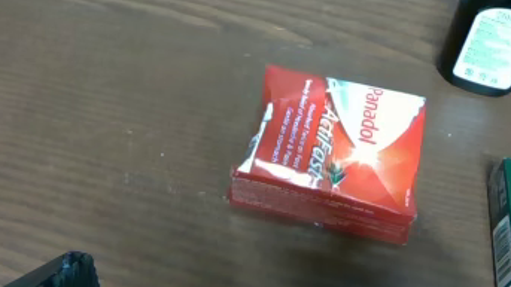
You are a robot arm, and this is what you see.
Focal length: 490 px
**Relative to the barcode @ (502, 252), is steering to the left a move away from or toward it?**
Away from.

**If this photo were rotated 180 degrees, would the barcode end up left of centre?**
Yes.

